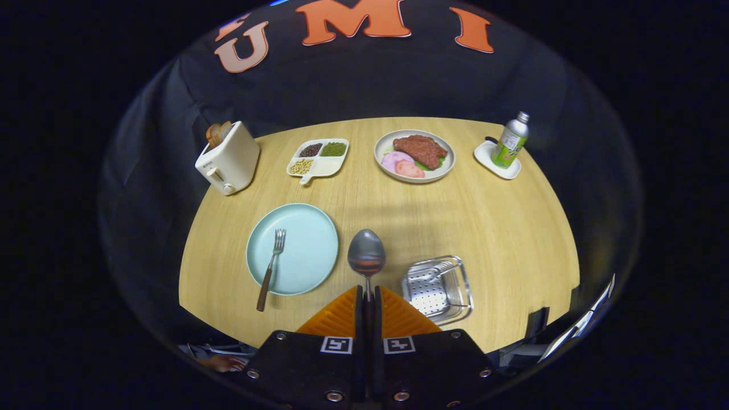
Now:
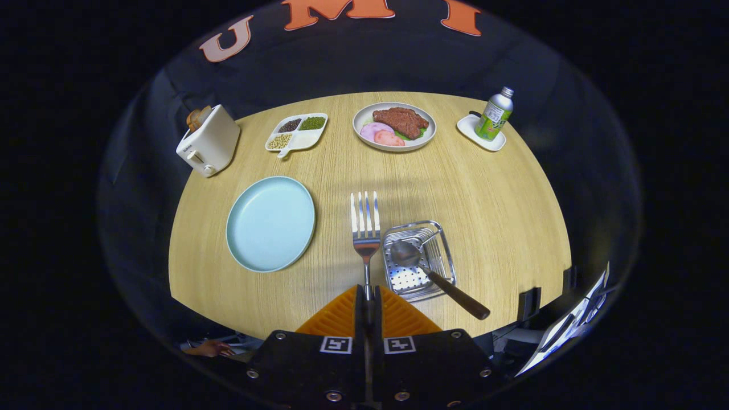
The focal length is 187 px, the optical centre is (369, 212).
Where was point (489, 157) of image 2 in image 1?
[505, 185]
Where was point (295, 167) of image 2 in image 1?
[317, 195]
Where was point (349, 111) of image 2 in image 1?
[369, 138]
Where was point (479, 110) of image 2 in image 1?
[495, 135]
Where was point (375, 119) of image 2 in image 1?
[395, 148]
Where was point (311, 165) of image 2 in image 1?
[333, 194]
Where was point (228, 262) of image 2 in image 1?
[246, 282]
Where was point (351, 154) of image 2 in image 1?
[372, 183]
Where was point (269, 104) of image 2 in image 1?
[288, 124]
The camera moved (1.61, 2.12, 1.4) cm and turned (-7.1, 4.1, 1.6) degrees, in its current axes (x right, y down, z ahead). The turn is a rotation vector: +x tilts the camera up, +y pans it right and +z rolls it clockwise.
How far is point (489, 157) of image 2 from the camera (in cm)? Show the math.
Match in image 1: (505, 185)
Lens distortion: too large to triangulate
Estimated depth ≈ 37.4 cm
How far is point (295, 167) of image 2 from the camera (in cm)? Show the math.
Match in image 1: (317, 195)
Lens distortion: too large to triangulate
Estimated depth ≈ 39.5 cm
